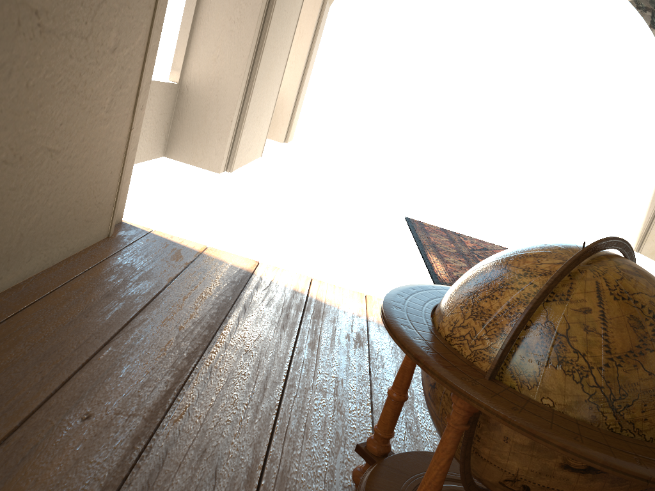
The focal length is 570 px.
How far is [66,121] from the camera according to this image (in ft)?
11.3

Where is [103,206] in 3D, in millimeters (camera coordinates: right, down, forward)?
(-1743, -390, 4423)

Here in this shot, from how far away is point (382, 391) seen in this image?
11.6ft

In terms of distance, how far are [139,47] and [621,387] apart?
3.91m

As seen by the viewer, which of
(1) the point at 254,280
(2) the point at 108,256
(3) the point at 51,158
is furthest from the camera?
(1) the point at 254,280

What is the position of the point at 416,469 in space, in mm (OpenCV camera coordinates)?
(379, 904, 2408)

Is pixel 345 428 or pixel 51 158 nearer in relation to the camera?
pixel 345 428

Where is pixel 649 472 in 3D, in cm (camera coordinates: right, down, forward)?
(77, 52, 136)

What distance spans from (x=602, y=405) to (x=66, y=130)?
3.26m

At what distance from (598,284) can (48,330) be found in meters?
2.69

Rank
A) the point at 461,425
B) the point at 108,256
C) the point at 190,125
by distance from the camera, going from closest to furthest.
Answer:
the point at 461,425 → the point at 108,256 → the point at 190,125

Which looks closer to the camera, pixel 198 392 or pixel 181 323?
pixel 198 392

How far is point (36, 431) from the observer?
229 cm

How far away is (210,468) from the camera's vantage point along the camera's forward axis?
2.39m

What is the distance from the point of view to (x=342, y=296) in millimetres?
5041

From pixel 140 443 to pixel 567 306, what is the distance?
180 centimetres

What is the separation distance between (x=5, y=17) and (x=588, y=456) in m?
2.90

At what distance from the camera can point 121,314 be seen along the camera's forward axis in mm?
3460

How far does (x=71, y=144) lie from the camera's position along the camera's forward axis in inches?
141

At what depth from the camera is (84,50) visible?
3.39m

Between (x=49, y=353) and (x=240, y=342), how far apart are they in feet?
3.69

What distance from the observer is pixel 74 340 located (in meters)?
3.03

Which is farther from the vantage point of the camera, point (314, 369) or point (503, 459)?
point (314, 369)
